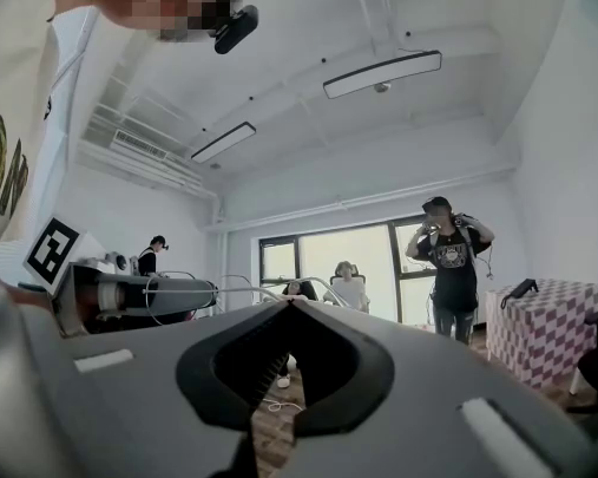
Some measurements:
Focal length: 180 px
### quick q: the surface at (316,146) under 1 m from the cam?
no

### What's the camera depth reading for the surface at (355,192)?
roughly 2.69 m

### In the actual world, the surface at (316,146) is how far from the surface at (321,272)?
roughly 2.36 m

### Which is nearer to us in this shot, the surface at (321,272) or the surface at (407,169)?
the surface at (407,169)

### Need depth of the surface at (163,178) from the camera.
roughly 2.82 m

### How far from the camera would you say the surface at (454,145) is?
roughly 2.02 m

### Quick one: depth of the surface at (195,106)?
roughly 1.93 m

